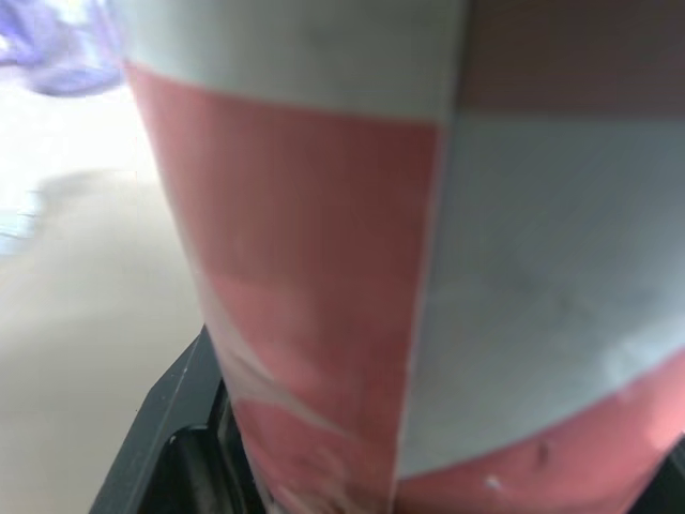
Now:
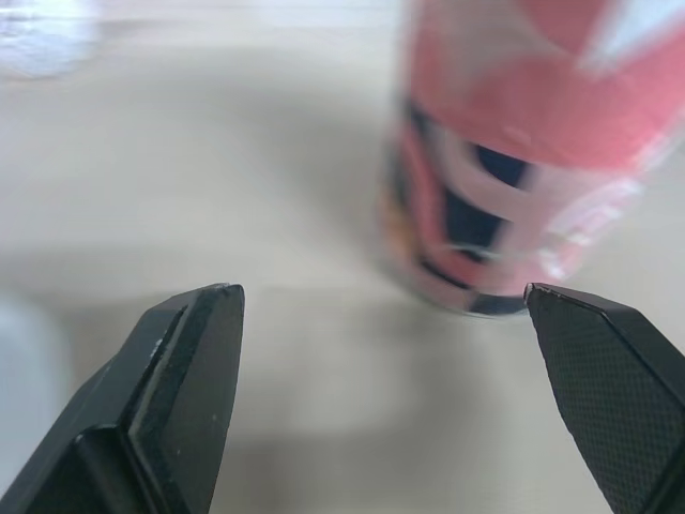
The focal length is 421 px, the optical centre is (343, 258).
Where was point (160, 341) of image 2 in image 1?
on the gripper
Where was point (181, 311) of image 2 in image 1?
on the gripper
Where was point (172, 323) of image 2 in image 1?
on the gripper
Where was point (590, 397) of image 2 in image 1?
on the gripper
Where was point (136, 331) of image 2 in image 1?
on the gripper
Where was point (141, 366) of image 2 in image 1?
on the gripper
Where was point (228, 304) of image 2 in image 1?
on the gripper
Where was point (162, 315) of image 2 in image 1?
on the gripper
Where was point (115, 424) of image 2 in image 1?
on the gripper
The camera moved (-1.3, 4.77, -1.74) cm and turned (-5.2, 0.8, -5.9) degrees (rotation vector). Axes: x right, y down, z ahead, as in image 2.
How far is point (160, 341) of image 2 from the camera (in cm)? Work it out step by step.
In image 1: it moves with the camera, so can't triangulate
Depth by eye ≈ 6.6 cm
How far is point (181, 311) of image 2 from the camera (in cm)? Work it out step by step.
In image 1: it moves with the camera, so can't triangulate
Depth by eye ≈ 7.3 cm
